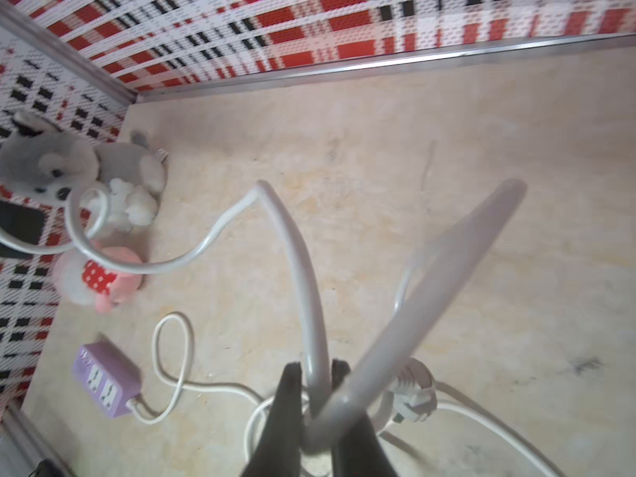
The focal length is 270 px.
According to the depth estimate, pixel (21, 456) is 54.2 cm from the camera.
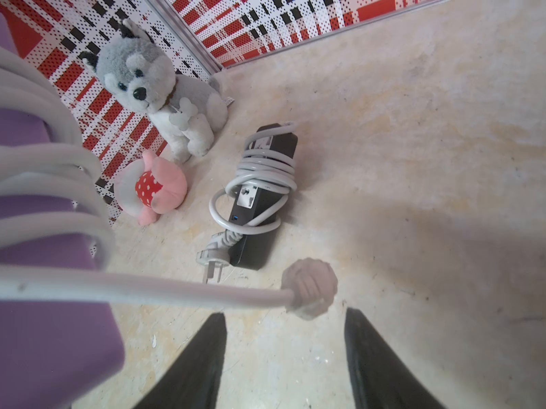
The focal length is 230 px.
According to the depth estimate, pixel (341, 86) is 33.8 cm from the camera.
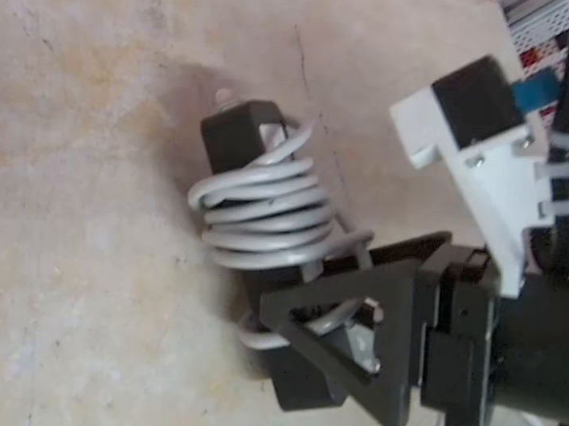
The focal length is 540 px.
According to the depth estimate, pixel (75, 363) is 25.8 cm from the camera.
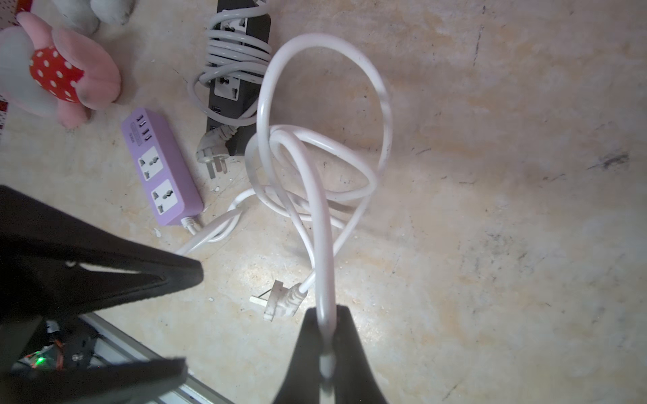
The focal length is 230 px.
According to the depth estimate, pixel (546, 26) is 23.2 cm from the camera.
